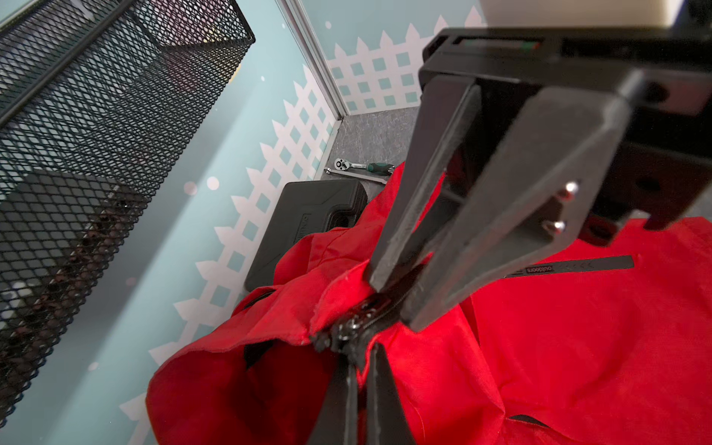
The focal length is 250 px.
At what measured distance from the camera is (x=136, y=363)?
0.347 m

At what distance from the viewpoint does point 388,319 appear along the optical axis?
0.095 metres

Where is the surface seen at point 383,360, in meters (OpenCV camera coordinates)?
(0.009, 0.042, 0.084)

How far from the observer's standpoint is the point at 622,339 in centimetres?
28.7

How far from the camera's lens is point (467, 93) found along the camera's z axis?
8.7 cm

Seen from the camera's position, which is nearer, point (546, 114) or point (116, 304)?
point (546, 114)

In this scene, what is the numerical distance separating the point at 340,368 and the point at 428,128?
84mm

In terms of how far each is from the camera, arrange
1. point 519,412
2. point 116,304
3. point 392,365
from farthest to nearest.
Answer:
1. point 116,304
2. point 519,412
3. point 392,365

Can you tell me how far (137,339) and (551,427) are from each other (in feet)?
1.669

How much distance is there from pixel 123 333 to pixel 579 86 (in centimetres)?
47.8

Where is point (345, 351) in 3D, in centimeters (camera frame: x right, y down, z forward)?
(-0.4, 4.0, 8.5)

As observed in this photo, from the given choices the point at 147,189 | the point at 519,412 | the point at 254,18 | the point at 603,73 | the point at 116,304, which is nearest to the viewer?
the point at 603,73

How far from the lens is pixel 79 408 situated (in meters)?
0.300

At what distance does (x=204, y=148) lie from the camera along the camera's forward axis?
41.7cm

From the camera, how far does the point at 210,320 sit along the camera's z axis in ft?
1.438

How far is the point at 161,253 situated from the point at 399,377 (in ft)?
1.240

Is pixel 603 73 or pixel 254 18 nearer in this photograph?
pixel 603 73

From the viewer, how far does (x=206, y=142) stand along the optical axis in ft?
1.376

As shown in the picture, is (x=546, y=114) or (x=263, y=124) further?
(x=263, y=124)

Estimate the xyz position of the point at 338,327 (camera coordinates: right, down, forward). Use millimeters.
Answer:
(-6, 34, 88)

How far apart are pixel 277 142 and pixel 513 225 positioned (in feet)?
1.825

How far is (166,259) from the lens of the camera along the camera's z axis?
37.5 centimetres

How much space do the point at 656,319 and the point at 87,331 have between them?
0.657 m
